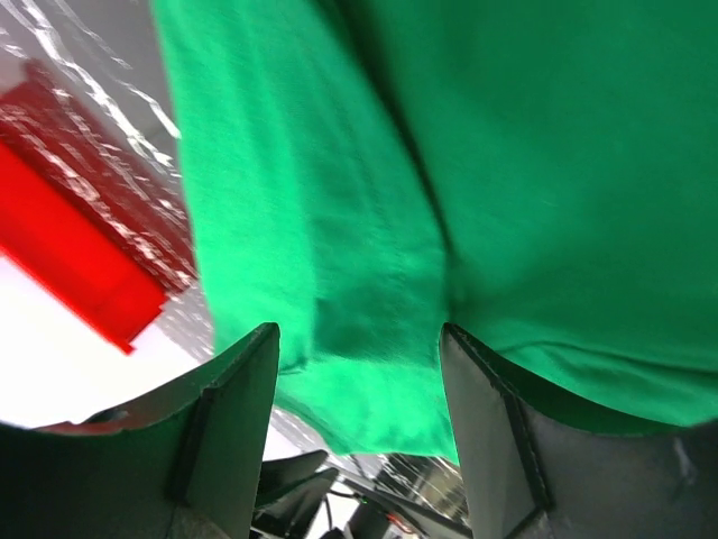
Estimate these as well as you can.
range the surface at (175, 54) to the surface at (164, 19) (m) ... 0.01
range the surface at (94, 250) to the surface at (307, 195) (m) ... 0.43
range the surface at (521, 423) to the surface at (190, 422) (m) ... 0.06
depth reading for the surface at (190, 422) (m) ... 0.07
range to the surface at (164, 19) (m) ... 0.13
range to the surface at (175, 54) (m) ... 0.14
the surface at (521, 423) camera depth (m) ... 0.08
